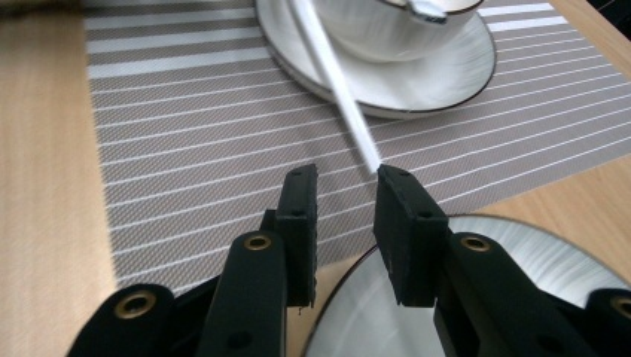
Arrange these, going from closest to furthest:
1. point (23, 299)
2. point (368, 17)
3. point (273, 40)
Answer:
point (23, 299) < point (368, 17) < point (273, 40)

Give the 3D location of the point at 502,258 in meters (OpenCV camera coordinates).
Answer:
(0.039, 0.017, 0.066)

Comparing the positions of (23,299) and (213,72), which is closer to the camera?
(23,299)

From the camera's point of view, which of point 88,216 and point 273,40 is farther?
point 273,40

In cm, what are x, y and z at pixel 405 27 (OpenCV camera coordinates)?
(5.0, -8.3, 17.8)

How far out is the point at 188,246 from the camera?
0.160m

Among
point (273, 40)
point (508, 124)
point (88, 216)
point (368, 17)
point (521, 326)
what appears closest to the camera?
point (521, 326)

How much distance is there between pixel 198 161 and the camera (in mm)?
183

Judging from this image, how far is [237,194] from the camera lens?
0.585 feet

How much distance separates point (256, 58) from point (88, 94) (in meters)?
0.107

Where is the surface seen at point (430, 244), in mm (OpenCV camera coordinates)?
(27, 16, 75)

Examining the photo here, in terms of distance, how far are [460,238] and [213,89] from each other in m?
0.183

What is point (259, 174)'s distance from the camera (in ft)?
0.612

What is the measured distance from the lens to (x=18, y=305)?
0.136m

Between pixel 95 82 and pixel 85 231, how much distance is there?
0.096m

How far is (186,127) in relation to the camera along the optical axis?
7.57 inches

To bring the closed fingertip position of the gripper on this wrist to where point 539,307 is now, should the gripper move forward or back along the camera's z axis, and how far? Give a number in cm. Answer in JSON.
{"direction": "back", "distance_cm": 5.9}

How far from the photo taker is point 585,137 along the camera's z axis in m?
0.260

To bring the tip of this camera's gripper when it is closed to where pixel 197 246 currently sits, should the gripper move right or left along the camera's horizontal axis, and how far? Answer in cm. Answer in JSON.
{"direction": "left", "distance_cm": 6.8}

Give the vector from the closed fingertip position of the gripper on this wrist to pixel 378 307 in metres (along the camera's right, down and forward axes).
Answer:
(0.019, 0.051, 0.030)

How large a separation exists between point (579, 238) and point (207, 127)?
9.78 inches

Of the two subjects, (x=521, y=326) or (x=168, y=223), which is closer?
(x=521, y=326)

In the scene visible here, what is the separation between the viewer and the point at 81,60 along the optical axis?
0.659 feet

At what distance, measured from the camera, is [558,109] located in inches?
10.68

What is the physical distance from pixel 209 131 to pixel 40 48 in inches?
4.71

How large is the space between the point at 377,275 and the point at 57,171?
168 mm

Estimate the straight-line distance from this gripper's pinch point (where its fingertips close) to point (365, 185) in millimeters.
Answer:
87
